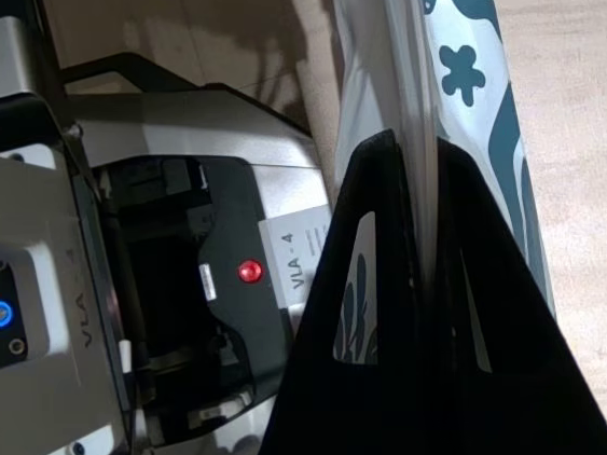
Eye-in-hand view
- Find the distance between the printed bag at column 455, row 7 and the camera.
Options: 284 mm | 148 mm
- 148 mm
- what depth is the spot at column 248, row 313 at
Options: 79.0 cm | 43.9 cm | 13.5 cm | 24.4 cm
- 79.0 cm
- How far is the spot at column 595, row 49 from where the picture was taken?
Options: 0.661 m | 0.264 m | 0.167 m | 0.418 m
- 0.264 m
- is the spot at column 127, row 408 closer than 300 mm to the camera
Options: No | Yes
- No
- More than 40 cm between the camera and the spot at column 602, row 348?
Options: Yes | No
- No
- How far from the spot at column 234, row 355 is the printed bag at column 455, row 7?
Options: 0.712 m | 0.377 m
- 0.712 m
